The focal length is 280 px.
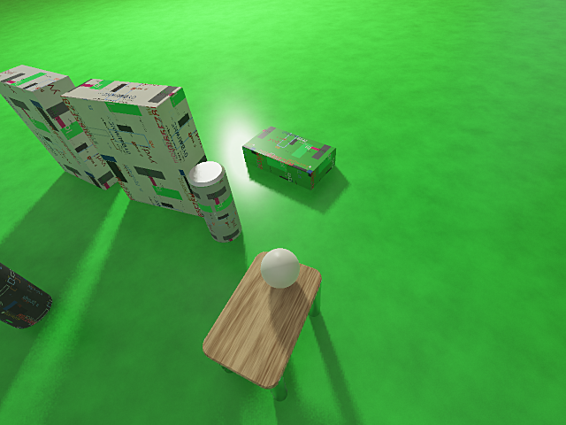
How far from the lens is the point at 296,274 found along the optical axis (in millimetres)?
296

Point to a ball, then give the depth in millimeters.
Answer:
(279,268), 286 millimeters

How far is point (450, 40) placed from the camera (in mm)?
1001

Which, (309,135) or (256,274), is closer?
(256,274)

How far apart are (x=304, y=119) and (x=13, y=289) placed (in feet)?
2.07

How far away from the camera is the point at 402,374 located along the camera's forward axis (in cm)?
32.6

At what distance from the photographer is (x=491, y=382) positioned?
31.4 cm

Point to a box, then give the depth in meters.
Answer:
[54, 121], 0.472 meters

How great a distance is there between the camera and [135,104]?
14.51 inches

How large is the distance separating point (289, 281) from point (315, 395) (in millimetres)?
141

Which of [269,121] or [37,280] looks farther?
[269,121]

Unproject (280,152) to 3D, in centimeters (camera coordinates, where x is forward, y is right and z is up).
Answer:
(56.0, -0.4, 11.9)

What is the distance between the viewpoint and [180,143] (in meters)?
0.42

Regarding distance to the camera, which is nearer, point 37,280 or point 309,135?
point 37,280

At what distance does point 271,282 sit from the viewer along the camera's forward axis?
292 millimetres

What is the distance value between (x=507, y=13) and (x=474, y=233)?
4.103ft

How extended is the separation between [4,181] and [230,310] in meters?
0.69

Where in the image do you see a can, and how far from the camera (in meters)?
(215, 200), 0.397 meters

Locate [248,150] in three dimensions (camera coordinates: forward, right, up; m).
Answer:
(0.582, -0.072, 0.129)

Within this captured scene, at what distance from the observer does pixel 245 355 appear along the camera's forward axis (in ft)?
0.89
